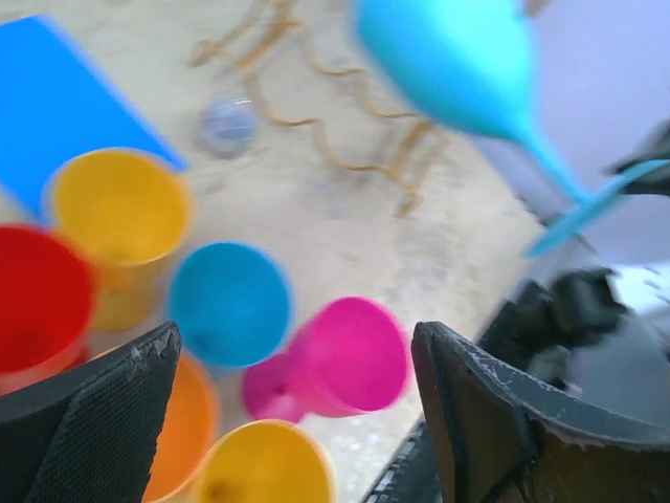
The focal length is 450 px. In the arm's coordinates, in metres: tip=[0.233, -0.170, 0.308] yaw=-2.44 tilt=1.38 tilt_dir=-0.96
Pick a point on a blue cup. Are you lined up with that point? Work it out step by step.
Blue cup: at (228, 296)
Where the gripper would land if it went straight down: (210, 409)
Error right in the image ≈ 0.011 m
Error up in the image ≈ 0.092 m
Image right, in the arm's axes = (cos(yaw), sin(yaw)) = (cos(-2.44), sin(-2.44)) = (-0.764, -0.645)
Image up, in the arm's axes = (-sin(yaw), cos(yaw)) = (0.645, -0.764)
Move = error right × image right + error up × image up = 0.011 × (-0.764, -0.645) + 0.092 × (0.645, -0.764) = (0.051, -0.077) m
Target = tip + move = (0.233, -0.170) + (0.051, -0.077) = (0.284, -0.247) m
Distance to move = √(0.051² + (-0.077)²) = 0.092 m
Lined up (within 0.02 m)? 0.092 ≥ 0.02, so no
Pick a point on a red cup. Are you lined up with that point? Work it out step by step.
Red cup: at (0, 299)
Where the gripper would land if it went straight down: (210, 409)
Error right in the image ≈ -0.128 m
Error up in the image ≈ 0.061 m
Image right, in the arm's axes = (cos(yaw), sin(yaw)) = (cos(-2.44), sin(-2.44)) = (-0.764, -0.645)
Image up, in the arm's axes = (-sin(yaw), cos(yaw)) = (0.645, -0.764)
Move = error right × image right + error up × image up = -0.128 × (-0.764, -0.645) + 0.061 × (0.645, -0.764) = (0.137, 0.036) m
Target = tip + move = (0.233, -0.170) + (0.137, 0.036) = (0.370, -0.134) m
Distance to move = √(0.137² + 0.036²) = 0.142 m
Lined up (within 0.02 m)? 0.142 ≥ 0.02, so no
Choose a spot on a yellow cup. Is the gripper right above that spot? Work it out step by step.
Yellow cup: at (265, 466)
Where the gripper would land if it went straight down: (210, 409)
Error right in the image ≈ 0.051 m
Error up in the image ≈ -0.025 m
Image right, in the arm's axes = (cos(yaw), sin(yaw)) = (cos(-2.44), sin(-2.44)) = (-0.764, -0.645)
Image up, in the arm's axes = (-sin(yaw), cos(yaw)) = (0.645, -0.764)
Move = error right × image right + error up × image up = 0.051 × (-0.764, -0.645) + (-0.025) × (0.645, -0.764) = (-0.055, -0.014) m
Target = tip + move = (0.233, -0.170) + (-0.055, -0.014) = (0.178, -0.184) m
Distance to move = √((-0.055)² + (-0.014)²) = 0.057 m
Lined up (within 0.02 m)? 0.057 ≥ 0.02, so no
